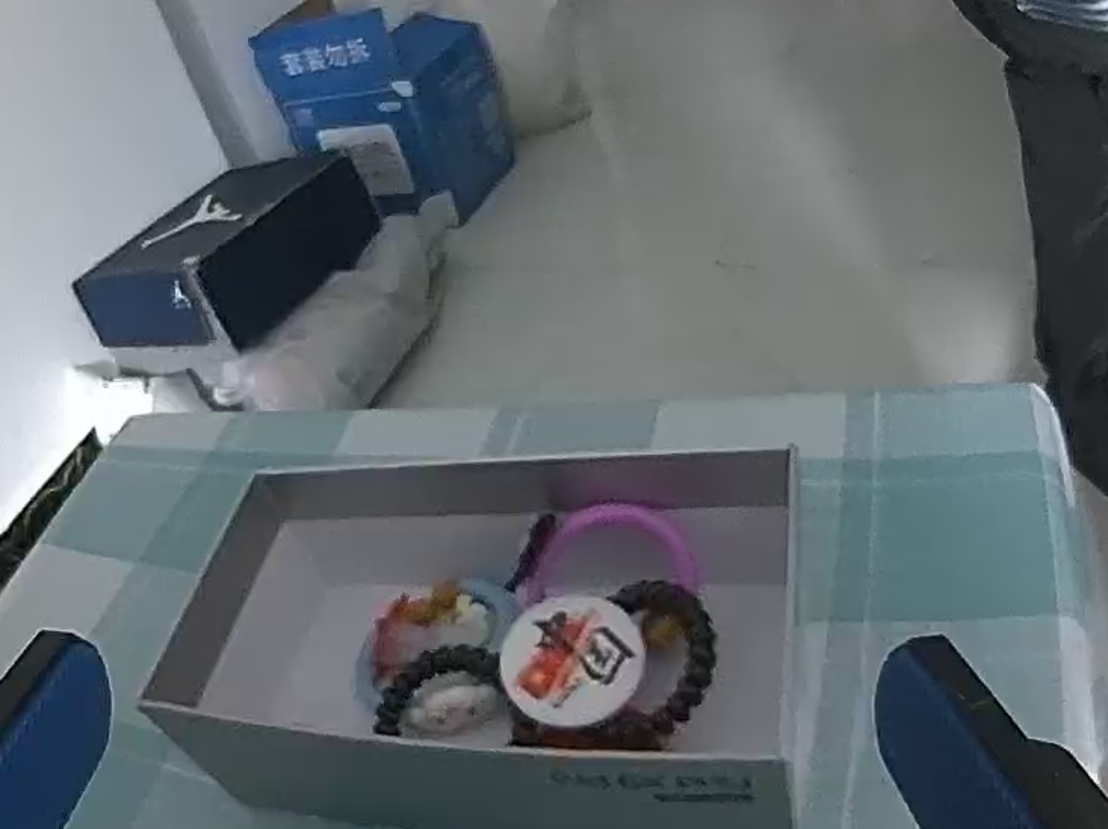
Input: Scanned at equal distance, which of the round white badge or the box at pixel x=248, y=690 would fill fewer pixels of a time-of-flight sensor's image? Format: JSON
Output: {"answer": "the round white badge"}
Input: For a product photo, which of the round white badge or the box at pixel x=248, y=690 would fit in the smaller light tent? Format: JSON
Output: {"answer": "the round white badge"}
